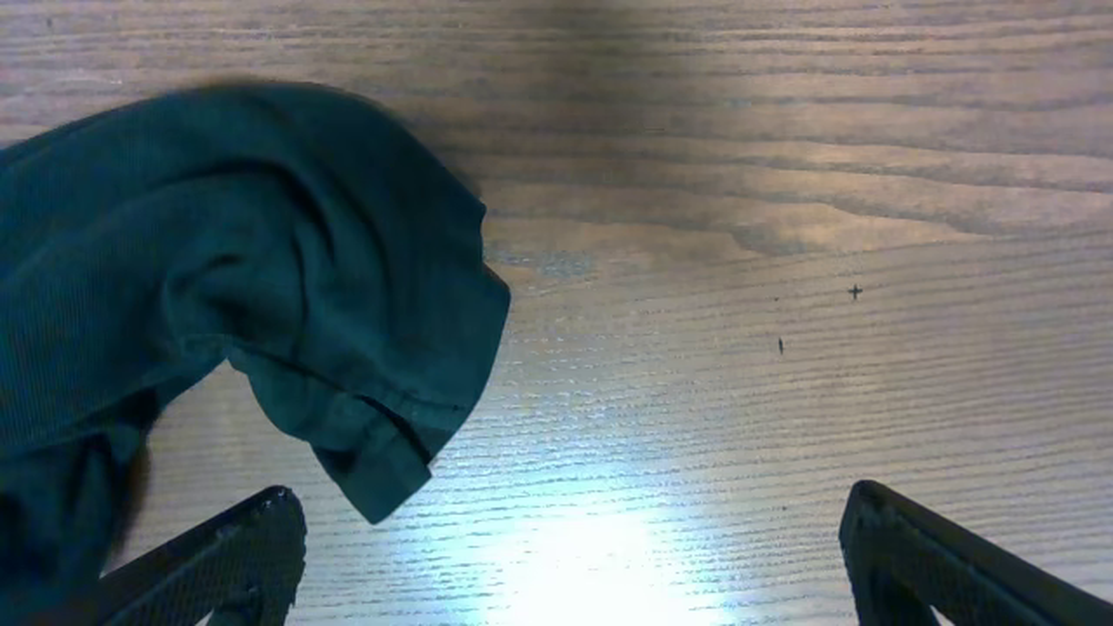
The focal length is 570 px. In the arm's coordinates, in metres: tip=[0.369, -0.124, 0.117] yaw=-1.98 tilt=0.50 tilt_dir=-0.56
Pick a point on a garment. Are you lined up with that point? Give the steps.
Garment: pixel (240, 226)
Going straight down, the gripper lands at: (531, 411)
Offset right in the image ~ -0.098 m
Offset up in the image ~ 0.064 m
Image right, in the arm's axes = (cos(yaw), sin(yaw)) = (cos(-1.98), sin(-1.98)) = (-0.398, -0.917)
Image up, in the arm's axes = (-sin(yaw), cos(yaw)) = (0.917, -0.398)
Move = offset right * image right + offset up * image up = -0.098 * (-0.398, -0.917) + 0.064 * (0.917, -0.398) = (0.098, 0.064) m
New position = tip + move = (0.369, -0.124) + (0.098, 0.064) = (0.467, -0.060) m
Distance to move = sqrt(0.098**2 + 0.064**2) = 0.117 m
Lined up (within 0.02 m)? 0.117 >= 0.02, so no
